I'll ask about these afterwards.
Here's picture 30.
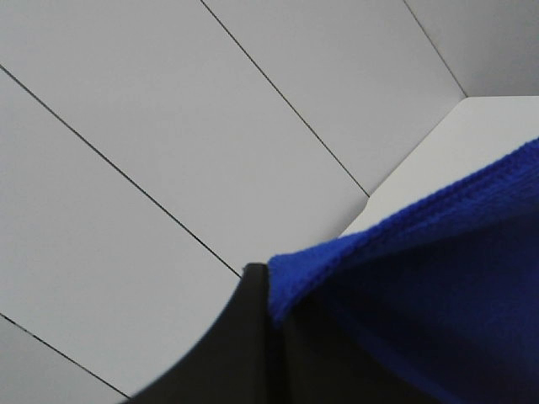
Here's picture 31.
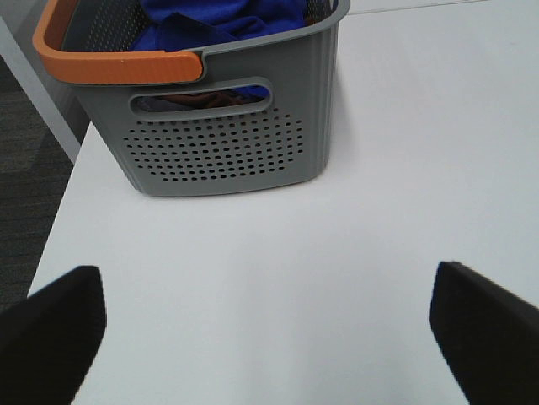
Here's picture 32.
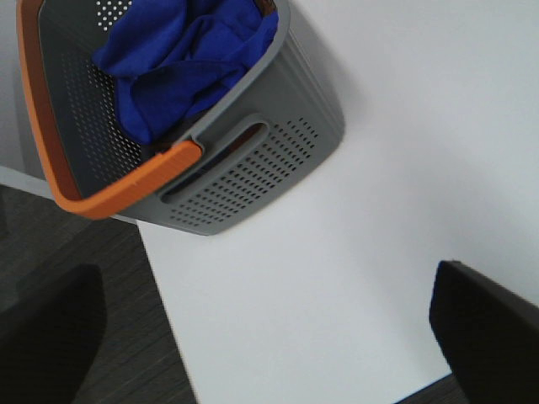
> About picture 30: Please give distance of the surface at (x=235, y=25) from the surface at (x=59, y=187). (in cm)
53.1 cm.
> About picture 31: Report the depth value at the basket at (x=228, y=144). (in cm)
39.3 cm.
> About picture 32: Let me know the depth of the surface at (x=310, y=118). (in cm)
39.3 cm.
